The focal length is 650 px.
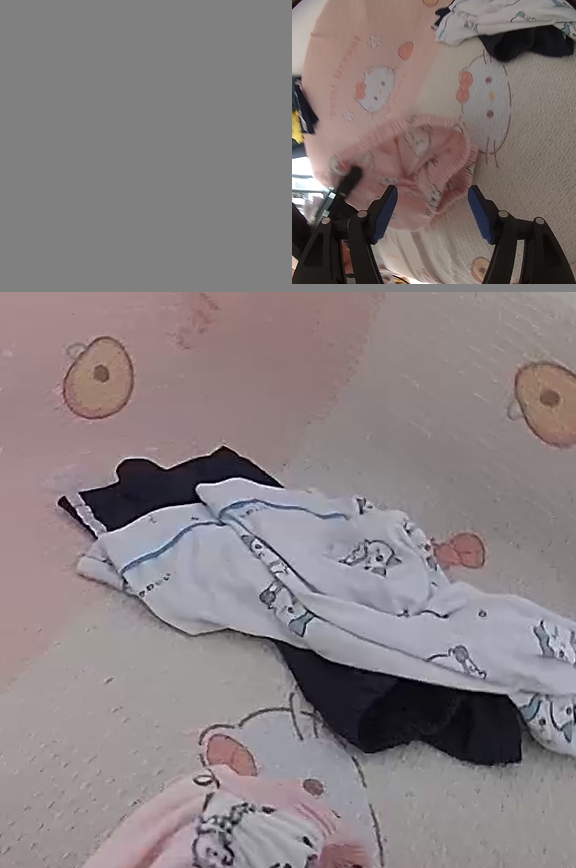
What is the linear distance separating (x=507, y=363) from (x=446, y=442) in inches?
3.29

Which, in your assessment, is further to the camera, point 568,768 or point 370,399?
point 370,399

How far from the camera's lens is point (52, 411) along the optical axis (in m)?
0.468

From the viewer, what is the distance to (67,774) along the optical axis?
0.900ft

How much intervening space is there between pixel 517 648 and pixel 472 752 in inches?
2.41

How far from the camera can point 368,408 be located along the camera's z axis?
1.653ft

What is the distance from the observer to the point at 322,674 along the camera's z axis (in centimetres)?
35.3

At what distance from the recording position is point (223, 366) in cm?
52.3

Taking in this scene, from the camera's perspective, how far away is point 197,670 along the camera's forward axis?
0.343 m

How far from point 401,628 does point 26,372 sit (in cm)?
32.5

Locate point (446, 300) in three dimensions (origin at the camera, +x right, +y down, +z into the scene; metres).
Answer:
(0.132, -0.211, 0.446)

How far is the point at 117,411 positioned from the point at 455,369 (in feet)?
0.864

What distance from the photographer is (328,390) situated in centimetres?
51.0

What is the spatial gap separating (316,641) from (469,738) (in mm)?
99

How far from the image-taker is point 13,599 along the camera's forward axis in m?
0.355

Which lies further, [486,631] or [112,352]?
[112,352]

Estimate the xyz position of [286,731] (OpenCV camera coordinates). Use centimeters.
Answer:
(0.0, 7.6, 32.6)

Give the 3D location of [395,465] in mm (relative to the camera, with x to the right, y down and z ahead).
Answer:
(90, -93, 512)

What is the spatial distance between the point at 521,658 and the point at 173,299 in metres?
0.385

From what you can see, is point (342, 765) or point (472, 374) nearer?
point (342, 765)

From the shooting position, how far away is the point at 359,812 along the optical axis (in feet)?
0.980
